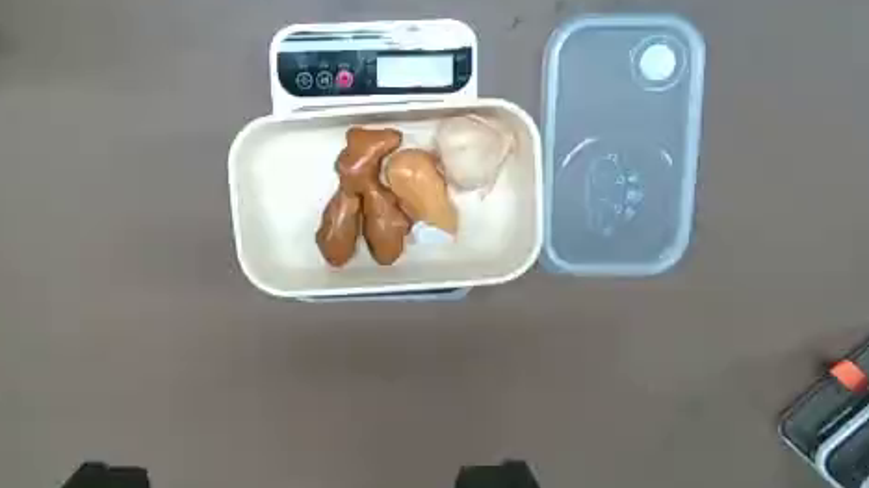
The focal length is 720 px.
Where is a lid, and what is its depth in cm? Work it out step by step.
Position in the image: (621, 104)
Endpoints: (616, 274), (626, 16)
Size in pixels = √((626 − 616)² + (274 − 16)²) = 258 px
Real size ≈ 19.1 cm
Distance = focal length × real size / size in pixels = 720 × 19.1 / 258 = 53.3 cm
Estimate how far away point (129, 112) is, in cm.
54.4
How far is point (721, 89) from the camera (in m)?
0.523
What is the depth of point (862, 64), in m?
0.515
